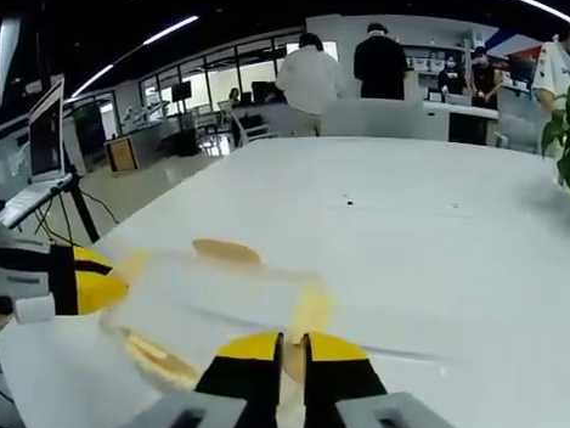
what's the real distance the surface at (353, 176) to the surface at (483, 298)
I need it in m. It comes to 0.424 m.
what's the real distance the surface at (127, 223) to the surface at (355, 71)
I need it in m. It comes to 1.885 m.
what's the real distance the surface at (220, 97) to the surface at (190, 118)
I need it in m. It comes to 0.651 m.
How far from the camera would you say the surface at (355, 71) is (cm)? It's roughly 172.0 cm from the lens.
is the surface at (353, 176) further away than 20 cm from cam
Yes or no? yes
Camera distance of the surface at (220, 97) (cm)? Somewhere near 412.9 cm.
